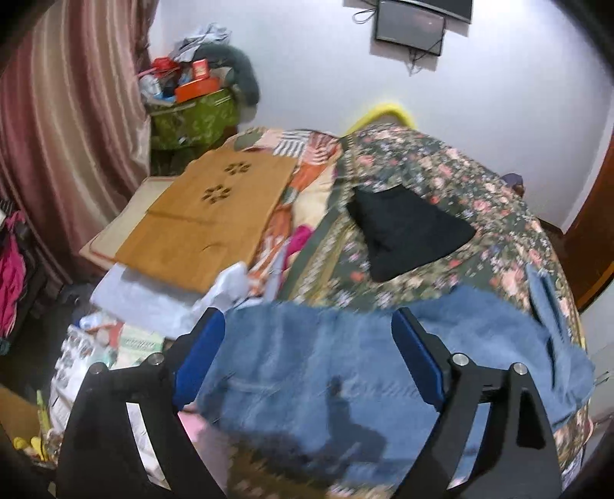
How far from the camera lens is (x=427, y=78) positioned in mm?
1019

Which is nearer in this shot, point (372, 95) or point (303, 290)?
point (303, 290)

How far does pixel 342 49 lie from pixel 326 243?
1333 mm

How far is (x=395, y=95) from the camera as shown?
1170 millimetres

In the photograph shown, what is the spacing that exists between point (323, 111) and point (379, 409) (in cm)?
157.9

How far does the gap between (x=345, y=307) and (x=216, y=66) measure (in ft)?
4.875

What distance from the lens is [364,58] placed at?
3.413 feet

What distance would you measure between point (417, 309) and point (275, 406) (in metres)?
0.202

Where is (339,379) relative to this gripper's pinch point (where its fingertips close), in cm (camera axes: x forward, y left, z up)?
(7.9, -3.2, -9.7)

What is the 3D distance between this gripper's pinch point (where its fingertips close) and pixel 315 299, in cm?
19.9

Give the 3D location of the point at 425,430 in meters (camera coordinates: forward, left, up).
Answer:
(0.156, -0.115, -0.179)

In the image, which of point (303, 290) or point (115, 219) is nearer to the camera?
point (303, 290)

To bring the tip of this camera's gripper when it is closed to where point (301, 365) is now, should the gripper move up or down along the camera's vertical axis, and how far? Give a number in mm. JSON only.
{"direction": "down", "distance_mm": 88}

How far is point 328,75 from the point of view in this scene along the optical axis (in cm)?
117.2

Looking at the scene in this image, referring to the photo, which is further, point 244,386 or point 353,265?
point 353,265

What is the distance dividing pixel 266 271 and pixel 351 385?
1.028 ft

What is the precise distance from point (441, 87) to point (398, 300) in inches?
57.42

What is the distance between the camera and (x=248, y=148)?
819mm

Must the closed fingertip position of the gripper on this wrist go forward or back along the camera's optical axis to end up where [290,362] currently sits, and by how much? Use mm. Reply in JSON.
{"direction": "forward", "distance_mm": 98}

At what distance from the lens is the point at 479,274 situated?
1.035 feet

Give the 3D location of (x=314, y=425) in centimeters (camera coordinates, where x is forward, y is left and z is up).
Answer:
(17.7, -0.6, -16.8)

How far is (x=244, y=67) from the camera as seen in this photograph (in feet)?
3.570

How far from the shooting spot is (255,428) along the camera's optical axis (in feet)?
0.567

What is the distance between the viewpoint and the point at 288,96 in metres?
1.318

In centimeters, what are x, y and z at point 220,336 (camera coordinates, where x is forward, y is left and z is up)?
(10.6, 4.4, -4.4)

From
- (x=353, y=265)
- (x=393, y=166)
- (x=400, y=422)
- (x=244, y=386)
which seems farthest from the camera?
(x=393, y=166)

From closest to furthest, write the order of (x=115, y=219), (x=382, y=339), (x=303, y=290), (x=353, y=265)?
(x=382, y=339) < (x=303, y=290) < (x=353, y=265) < (x=115, y=219)
